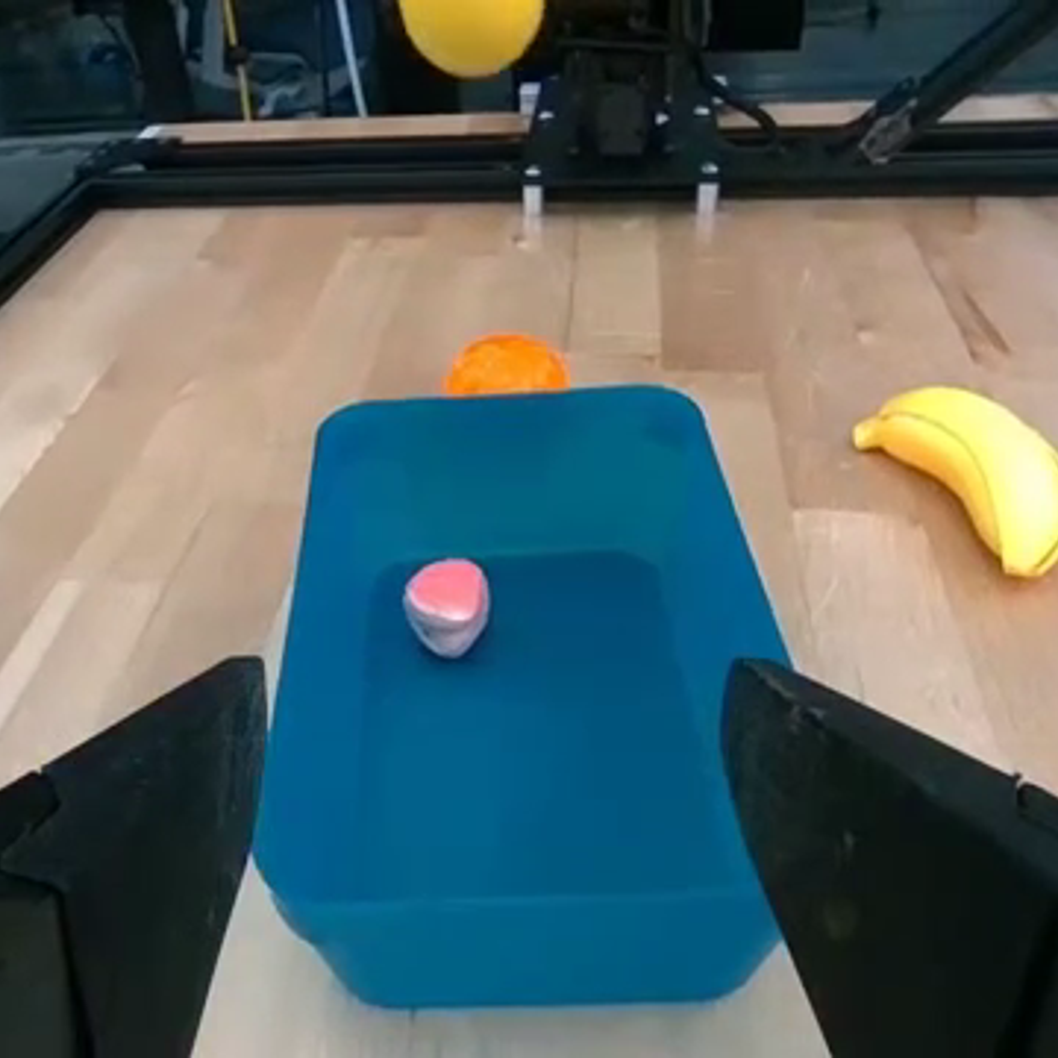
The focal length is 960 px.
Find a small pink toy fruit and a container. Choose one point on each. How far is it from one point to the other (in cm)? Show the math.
Small pink toy fruit: pixel (448, 592), depth ≈ 31.2 cm
Container: pixel (506, 865), depth ≈ 26.4 cm
Gap in the image plane ≈ 7.5 cm
Depth gap = 31.2 − 26.4 = 4.8 cm
Straight-line distance = √(gap in the image plane² + depth gap²) = √(7.5² + 4.8²) = 8.9 cm
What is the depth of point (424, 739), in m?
0.299
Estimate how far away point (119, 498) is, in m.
0.414
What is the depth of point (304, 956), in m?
0.252
